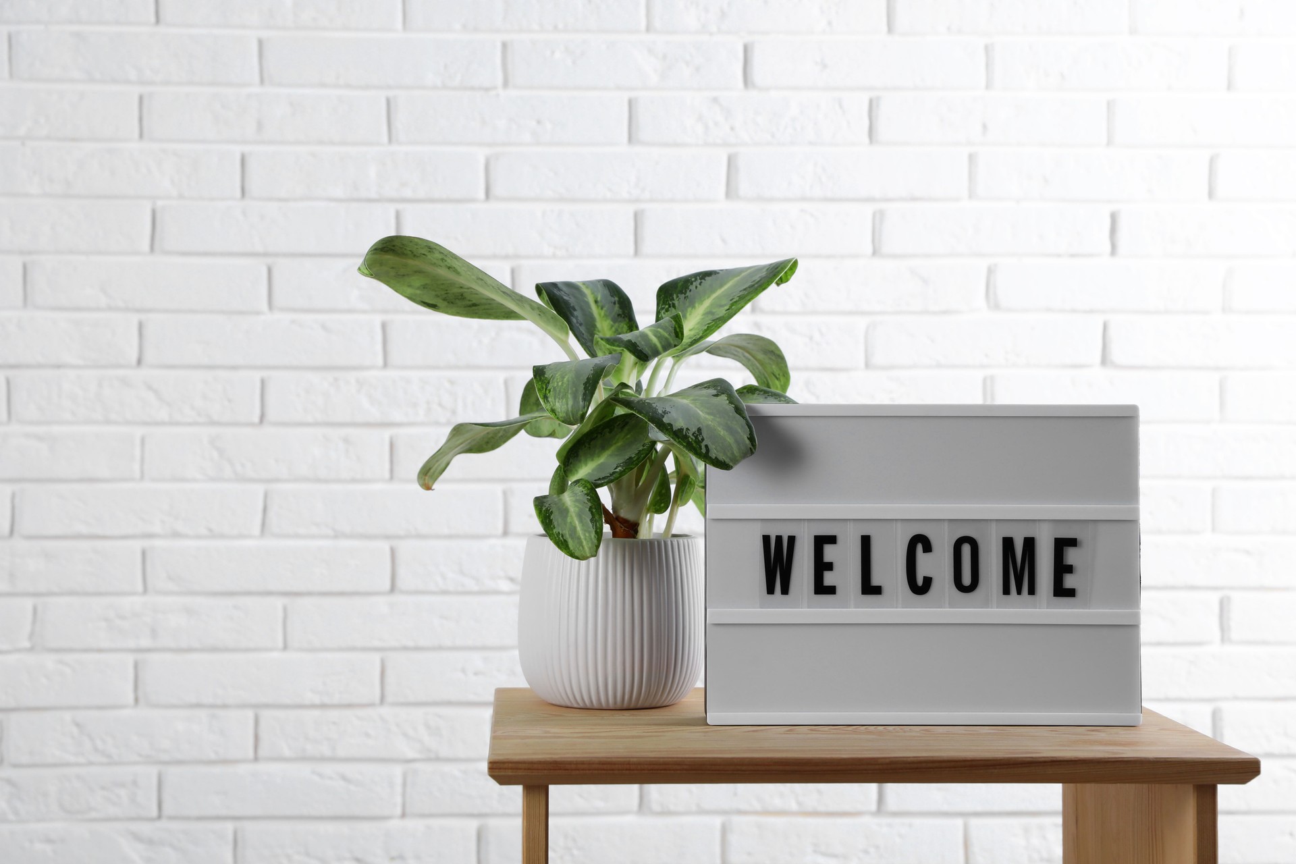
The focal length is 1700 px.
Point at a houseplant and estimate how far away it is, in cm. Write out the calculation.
Location: (613, 449)
Endpoints: (586, 283), (640, 706)
Size in pixels = sqrt((640 - 586)^2 + (706 - 283)^2) = 426 px
Real size: about 30.2 cm
Distance from the camera = focal length * real size / size in pixels = 1700 * 30.2 / 426 = 120.5 cm
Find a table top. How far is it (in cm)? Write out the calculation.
Location: (835, 750)
Endpoints: (493, 745), (1255, 761)
Size in pixels = sqrt((1255 - 493)^2 + (761 - 745)^2) = 762 px
Real size: about 48.8 cm
Distance from the camera = focal length * real size / size in pixels = 1700 * 48.8 / 762 = 108.9 cm
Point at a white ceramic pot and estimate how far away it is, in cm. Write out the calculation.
Location: (612, 622)
Endpoints: (518, 642), (703, 604)
Size in pixels = sqrt((703 - 518)^2 + (642 - 604)^2) = 189 px
Real size: about 13.5 cm
Distance from the camera = focal length * real size / size in pixels = 1700 * 13.5 / 189 = 121.4 cm
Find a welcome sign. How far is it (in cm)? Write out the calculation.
Location: (928, 565)
Endpoints: (707, 580), (1134, 553)
Size in pixels = sqrt((1134 - 707)^2 + (580 - 553)^2) = 428 px
Real size: about 29.4 cm
Distance from the camera = focal length * real size / size in pixels = 1700 * 29.4 / 428 = 116.8 cm
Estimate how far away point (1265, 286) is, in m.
1.641
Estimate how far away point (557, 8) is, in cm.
161.8
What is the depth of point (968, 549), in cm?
116.9
